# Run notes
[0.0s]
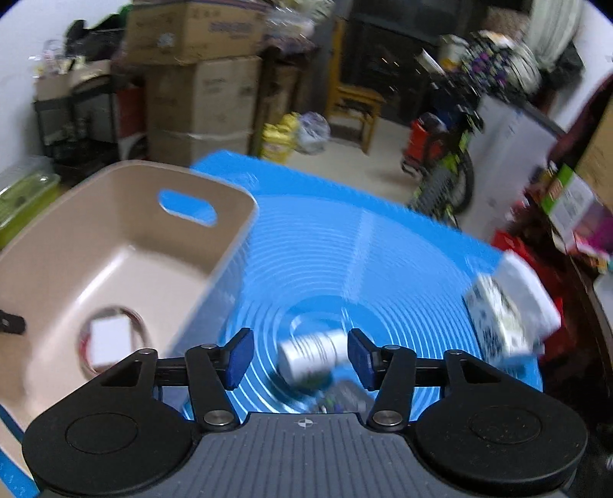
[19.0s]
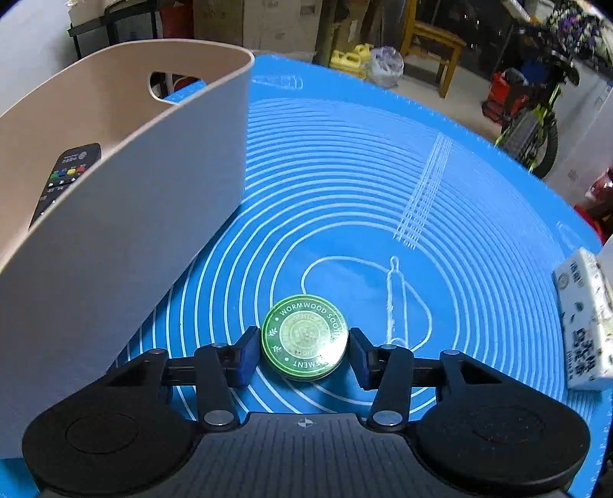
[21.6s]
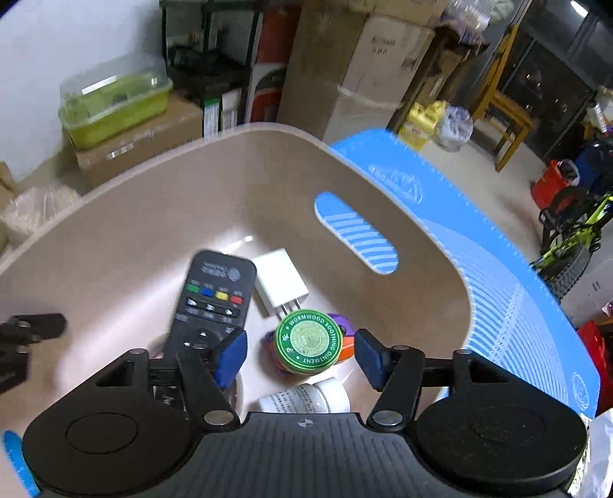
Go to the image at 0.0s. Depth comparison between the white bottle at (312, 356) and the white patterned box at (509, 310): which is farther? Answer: the white patterned box
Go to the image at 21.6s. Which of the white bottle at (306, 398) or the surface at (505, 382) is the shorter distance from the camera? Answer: the surface at (505, 382)
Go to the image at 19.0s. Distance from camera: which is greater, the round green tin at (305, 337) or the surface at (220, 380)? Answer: the round green tin at (305, 337)
